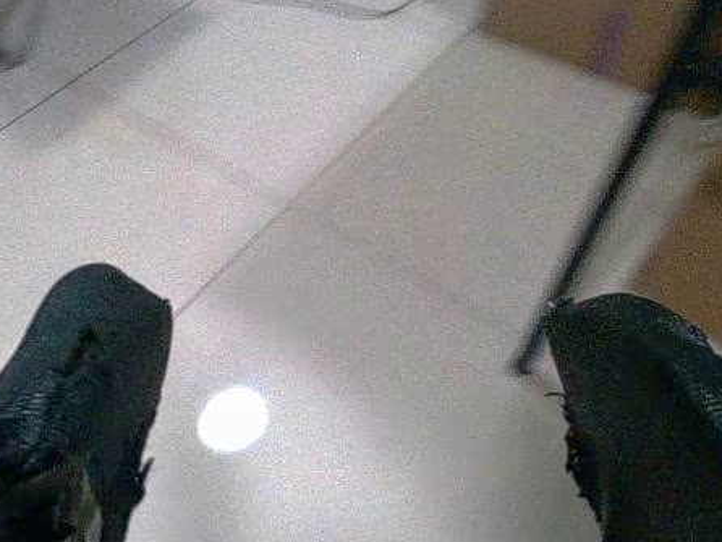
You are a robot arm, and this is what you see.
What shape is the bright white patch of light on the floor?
Roundish, like an oval
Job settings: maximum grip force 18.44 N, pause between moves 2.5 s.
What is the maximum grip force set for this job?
18.44 N
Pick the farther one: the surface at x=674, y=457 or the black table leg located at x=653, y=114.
That would be the black table leg located at x=653, y=114.
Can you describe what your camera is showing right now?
Two dark, worn-looking gripper fingers are held above a pale, shiny tiled floor, with a thin black pole and some brown areas on the right.
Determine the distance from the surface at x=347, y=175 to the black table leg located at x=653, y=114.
Straight line: 22 inches.
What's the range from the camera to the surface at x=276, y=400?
Estimated at 34 inches.
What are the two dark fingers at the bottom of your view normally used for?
They are used for gripping and holding objects.
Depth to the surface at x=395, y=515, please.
It's about 31 inches away.
